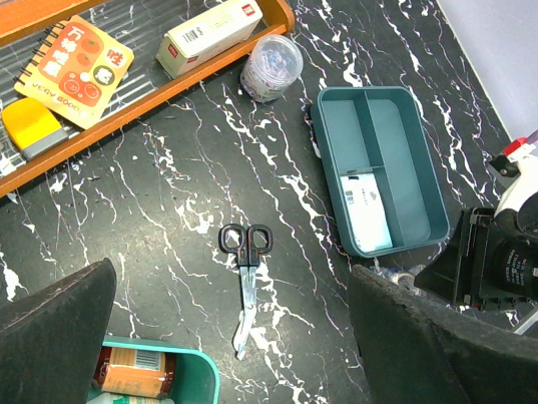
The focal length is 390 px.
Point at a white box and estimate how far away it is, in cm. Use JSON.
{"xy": [223, 26], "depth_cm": 41.5}
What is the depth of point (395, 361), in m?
0.103
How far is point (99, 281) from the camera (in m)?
0.134
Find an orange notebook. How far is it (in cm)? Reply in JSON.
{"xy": [74, 73], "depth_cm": 39.4}
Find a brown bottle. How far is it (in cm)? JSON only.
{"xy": [125, 370], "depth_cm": 32.9}
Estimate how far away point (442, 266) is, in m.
0.420
